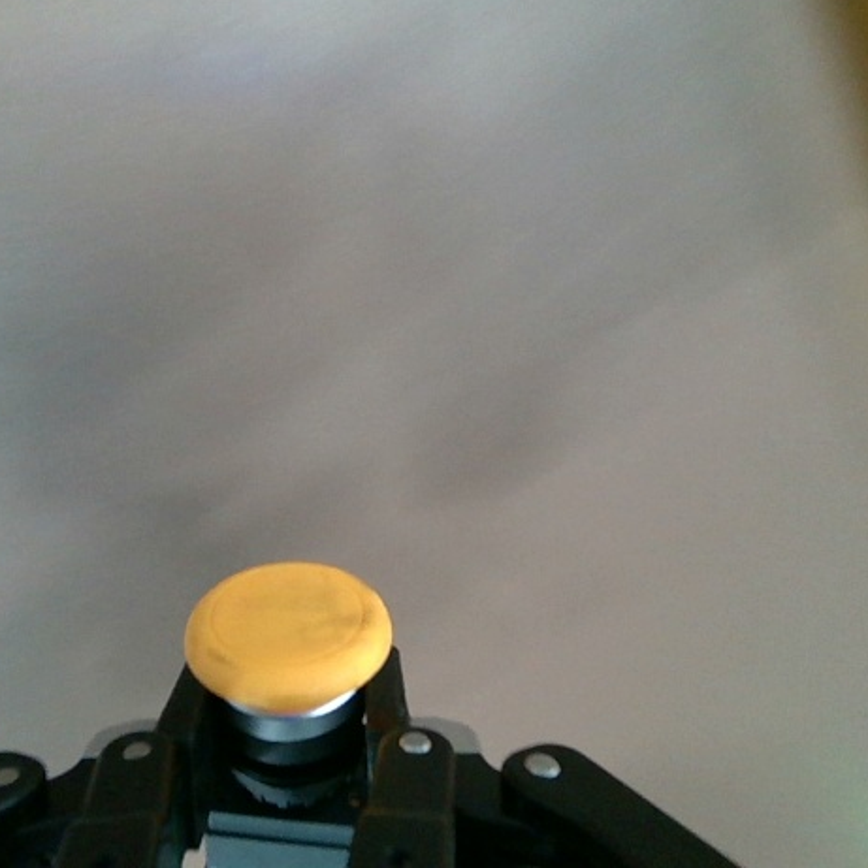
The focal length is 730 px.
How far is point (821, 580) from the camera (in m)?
0.296
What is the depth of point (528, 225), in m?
0.217
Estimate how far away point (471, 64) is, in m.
0.195
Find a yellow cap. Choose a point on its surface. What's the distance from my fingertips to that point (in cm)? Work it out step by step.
Where the fingertips would meet: at (293, 684), depth ≈ 16.4 cm
Yellow cap: at (285, 637), depth ≈ 12.8 cm
Ahead = object depth - fingertip depth = 12.8 - 16.4 = -3.6 cm
Right of the fingertips ≈ 0.1 cm
Down from the fingertips ≈ -2.1 cm
Total distance = √(ahead² + right² + down²) = √((-3.6)² + 0.1² + (-2.1)²) = 4.2 cm
